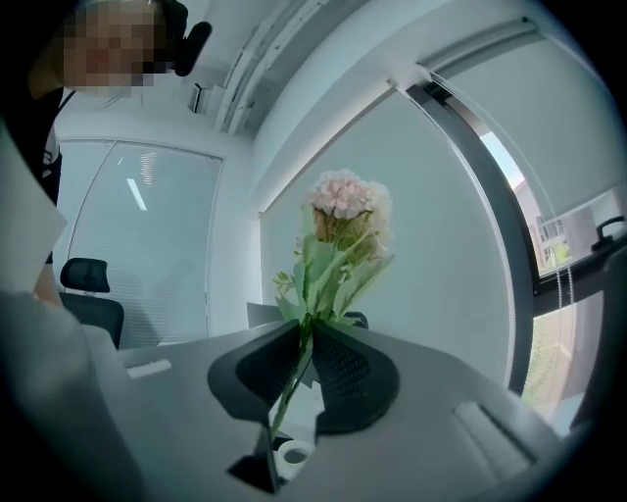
**Question:** Let me know the depth of point (217, 288). No need to be exact.
**Answer:** Maybe 36 inches.

**Question:** Let me know the depth of point (226, 283). No need to be exact.
**Answer:** Maybe 38 inches.

**Question:** Let me know the depth of point (203, 148). No need to be exact.
**Answer:** Maybe 43 inches.

**Question:** Let me know the depth of point (416, 175). No need to be exact.
**Answer:** Maybe 13 inches.

**Question:** Let me know the depth of point (313, 284). No need to be exact.
**Answer:** Maybe 4 inches.

**Question:** Let me know the depth of point (449, 233). No need to be exact.
**Answer:** Maybe 11 inches.

